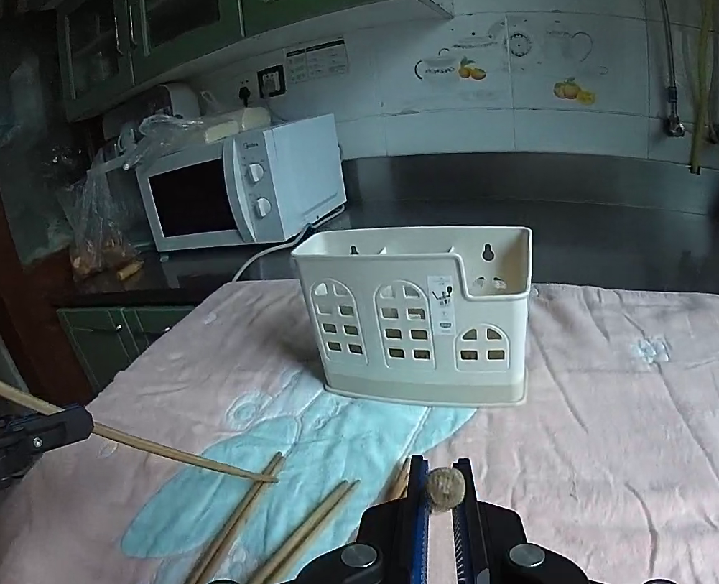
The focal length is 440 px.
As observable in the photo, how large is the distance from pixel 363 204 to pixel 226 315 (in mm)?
633

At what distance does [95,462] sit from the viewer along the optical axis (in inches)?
15.29

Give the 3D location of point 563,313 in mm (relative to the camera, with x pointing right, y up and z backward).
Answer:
(237, -21, -479)

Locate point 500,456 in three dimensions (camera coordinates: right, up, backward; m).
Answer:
(0.107, -0.125, -0.310)

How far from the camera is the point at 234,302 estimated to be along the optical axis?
675mm

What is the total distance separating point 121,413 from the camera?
0.460 metres

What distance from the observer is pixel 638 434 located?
293mm

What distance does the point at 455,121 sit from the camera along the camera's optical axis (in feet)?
3.380

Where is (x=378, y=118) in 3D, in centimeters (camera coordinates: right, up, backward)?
(3.7, 45.6, -110.1)

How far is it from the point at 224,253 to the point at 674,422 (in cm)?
92.2

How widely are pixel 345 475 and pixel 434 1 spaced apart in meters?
0.858

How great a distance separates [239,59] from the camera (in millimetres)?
1104

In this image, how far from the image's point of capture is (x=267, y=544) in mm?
277

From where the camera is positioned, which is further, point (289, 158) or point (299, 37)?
point (299, 37)

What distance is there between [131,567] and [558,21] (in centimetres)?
119.4

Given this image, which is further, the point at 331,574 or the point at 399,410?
the point at 399,410

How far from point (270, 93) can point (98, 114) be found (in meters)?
0.590

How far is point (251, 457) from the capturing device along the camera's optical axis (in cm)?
35.9

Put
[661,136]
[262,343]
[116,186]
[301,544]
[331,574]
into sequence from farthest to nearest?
[116,186] → [661,136] → [262,343] → [301,544] → [331,574]

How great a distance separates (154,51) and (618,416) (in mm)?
1167

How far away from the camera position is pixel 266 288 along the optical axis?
705 mm

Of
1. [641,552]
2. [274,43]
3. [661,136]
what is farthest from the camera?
[274,43]

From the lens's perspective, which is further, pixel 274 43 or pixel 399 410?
pixel 274 43
